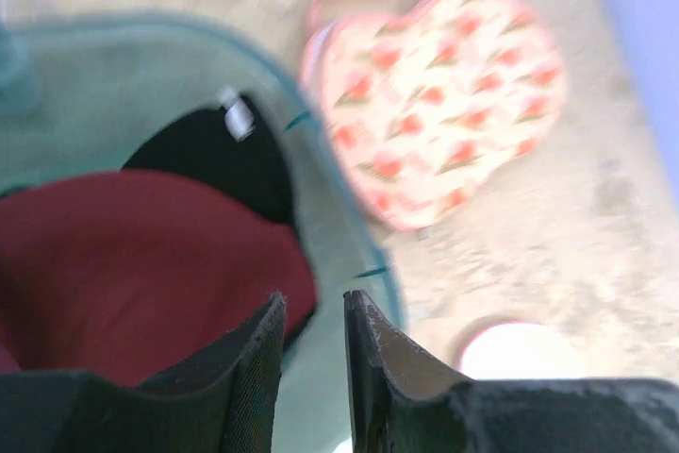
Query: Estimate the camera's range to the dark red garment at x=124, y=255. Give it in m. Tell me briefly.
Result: I'd say 0.162 metres.
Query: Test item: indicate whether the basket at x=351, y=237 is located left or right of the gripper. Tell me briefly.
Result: Right!
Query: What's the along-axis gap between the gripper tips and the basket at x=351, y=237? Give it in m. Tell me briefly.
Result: The basket at x=351, y=237 is 0.074 metres ahead.
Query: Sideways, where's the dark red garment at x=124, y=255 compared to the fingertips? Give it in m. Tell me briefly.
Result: About 0.079 metres to the left, I think.
